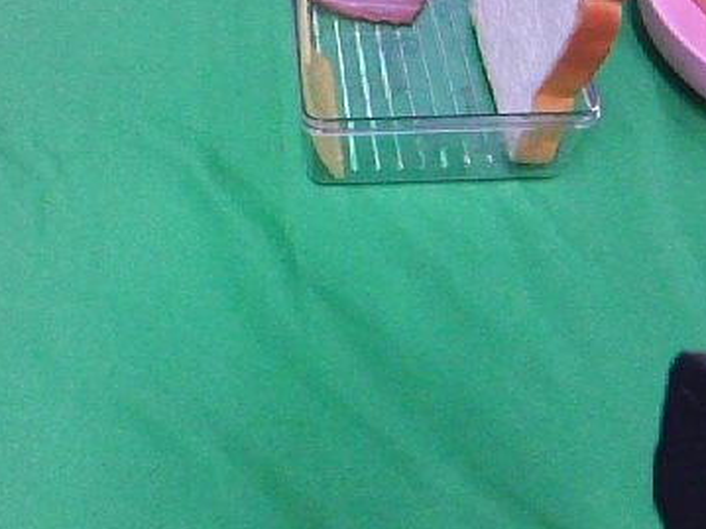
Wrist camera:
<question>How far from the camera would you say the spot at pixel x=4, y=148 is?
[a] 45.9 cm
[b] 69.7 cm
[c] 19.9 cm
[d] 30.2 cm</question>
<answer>a</answer>
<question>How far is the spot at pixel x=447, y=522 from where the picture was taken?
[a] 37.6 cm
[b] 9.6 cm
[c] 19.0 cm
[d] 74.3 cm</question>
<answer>a</answer>
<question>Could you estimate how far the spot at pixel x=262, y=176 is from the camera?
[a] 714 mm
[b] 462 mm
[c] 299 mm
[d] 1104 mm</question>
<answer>b</answer>
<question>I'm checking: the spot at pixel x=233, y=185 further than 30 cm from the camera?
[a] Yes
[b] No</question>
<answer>a</answer>
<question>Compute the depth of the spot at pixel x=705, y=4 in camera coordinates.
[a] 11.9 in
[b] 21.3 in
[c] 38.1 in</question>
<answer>b</answer>
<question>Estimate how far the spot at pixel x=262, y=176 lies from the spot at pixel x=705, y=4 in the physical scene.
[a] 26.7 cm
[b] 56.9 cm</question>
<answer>a</answer>
